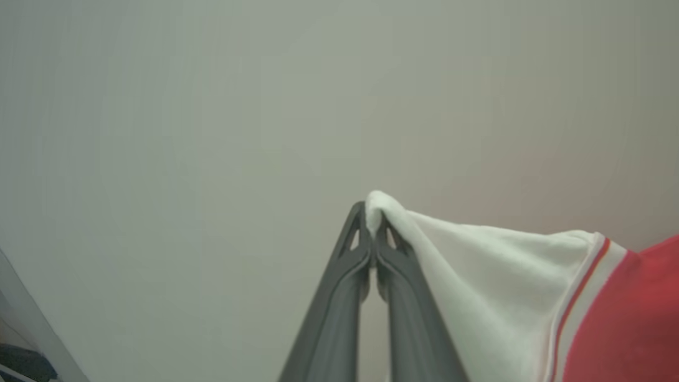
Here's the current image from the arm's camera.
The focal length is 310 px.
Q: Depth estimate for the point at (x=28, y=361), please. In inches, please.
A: 10.6
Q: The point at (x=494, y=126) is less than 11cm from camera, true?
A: no
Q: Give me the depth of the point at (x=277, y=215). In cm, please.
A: 26.5
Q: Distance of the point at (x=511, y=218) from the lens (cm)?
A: 28.0
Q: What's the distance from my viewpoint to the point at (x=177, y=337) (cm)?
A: 27.6
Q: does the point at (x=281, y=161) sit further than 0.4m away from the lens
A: no
